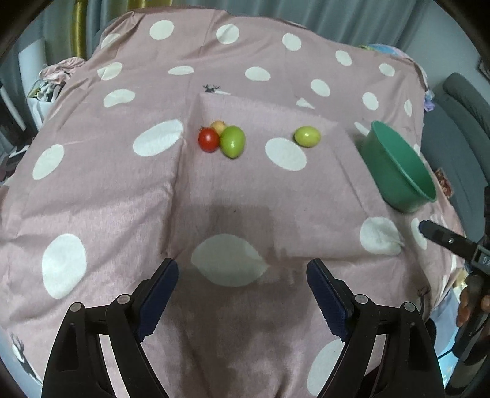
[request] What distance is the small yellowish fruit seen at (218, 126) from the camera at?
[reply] about 23.8 centimeters
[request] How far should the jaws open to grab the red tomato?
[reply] about 2.7 centimeters
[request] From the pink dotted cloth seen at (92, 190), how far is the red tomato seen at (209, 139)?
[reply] about 15.7 centimeters
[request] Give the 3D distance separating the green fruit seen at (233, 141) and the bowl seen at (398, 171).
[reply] about 25.8 centimeters
